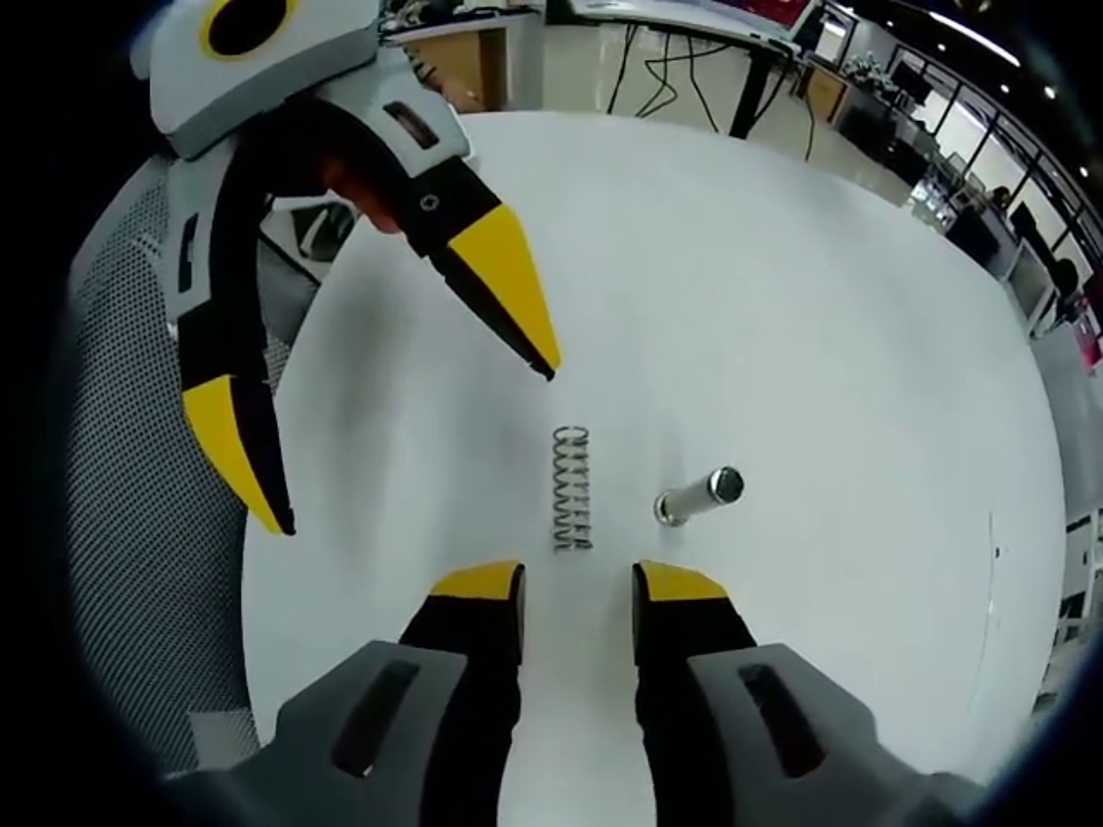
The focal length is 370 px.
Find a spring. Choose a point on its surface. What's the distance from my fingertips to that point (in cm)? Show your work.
Where the fingertips would meet: pixel (577, 572), depth ≈ 12.5 cm
Spring: pixel (569, 440), depth ≈ 16.5 cm
Forward = object depth − fingertip depth = 16.5 − 12.5 = 4.0 cm
Right of the fingertips ≈ -0.2 cm
Down from the fingertips ≈ -4.6 cm
Straight-line distance = √(forward² + right² + down²) = √(4.0² + (-0.2)² + (-4.6)²) = 6.1 cm
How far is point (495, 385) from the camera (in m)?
0.176
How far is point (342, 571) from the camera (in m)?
0.135
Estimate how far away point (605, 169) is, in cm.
26.0
